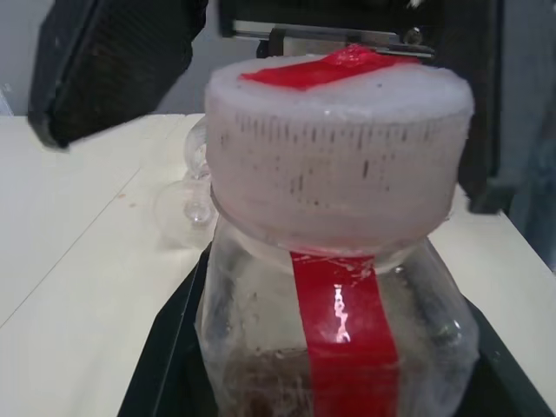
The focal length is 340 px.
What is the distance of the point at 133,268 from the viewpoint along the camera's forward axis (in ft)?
0.913

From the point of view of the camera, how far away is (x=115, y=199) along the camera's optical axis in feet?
1.201

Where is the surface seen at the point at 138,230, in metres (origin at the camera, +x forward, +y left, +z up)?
(0.319, 0.132, -0.020)

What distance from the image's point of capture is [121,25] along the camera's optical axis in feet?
0.210

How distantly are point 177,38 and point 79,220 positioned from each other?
1.034 ft

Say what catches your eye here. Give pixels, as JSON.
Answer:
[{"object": "clear stemmed wine glass", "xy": [187, 187]}]

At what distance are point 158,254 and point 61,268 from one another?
8.1 centimetres

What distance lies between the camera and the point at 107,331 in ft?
0.751

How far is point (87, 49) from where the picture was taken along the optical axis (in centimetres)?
6.0

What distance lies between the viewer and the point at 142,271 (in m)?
0.275

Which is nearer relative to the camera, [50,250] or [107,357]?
[107,357]

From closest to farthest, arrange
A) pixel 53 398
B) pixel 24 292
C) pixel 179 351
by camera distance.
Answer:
1. pixel 179 351
2. pixel 53 398
3. pixel 24 292

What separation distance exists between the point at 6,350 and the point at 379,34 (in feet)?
0.919

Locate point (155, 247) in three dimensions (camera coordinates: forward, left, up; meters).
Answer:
(0.297, 0.108, -0.033)

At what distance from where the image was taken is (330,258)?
0.059 meters

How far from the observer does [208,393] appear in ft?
0.200

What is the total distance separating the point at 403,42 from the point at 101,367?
0.767ft

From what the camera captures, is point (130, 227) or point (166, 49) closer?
point (166, 49)
